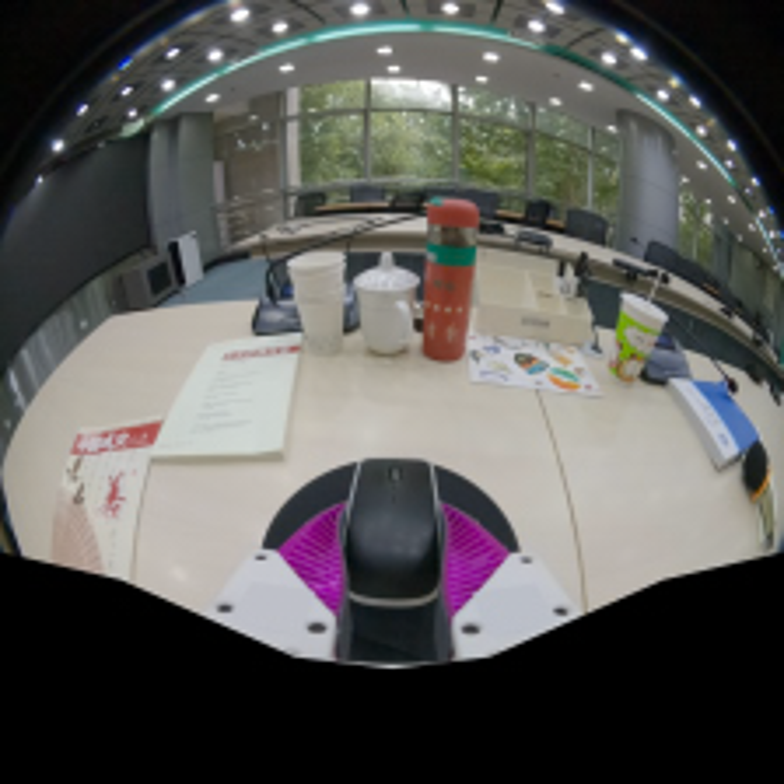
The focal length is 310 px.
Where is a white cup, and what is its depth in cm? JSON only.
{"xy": [383, 302], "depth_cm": 38.5}
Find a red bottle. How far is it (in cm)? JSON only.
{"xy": [453, 281], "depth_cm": 36.5}
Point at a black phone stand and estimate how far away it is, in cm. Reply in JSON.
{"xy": [278, 309], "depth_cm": 52.2}
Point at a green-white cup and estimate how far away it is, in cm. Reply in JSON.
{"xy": [638, 337], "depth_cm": 33.7}
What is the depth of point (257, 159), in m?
3.579
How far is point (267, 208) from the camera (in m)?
4.166
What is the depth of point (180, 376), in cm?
41.4
